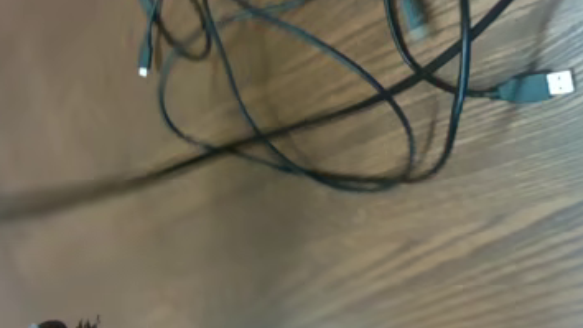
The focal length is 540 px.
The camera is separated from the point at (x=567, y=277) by 12.4 inches.
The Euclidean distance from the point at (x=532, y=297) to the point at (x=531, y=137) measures 4.2 inches.
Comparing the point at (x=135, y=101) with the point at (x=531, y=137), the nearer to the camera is the point at (x=531, y=137).
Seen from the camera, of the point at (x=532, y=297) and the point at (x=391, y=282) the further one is the point at (x=391, y=282).
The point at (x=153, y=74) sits 21.9 inches from the camera.
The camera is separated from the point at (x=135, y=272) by 27.5 inches.
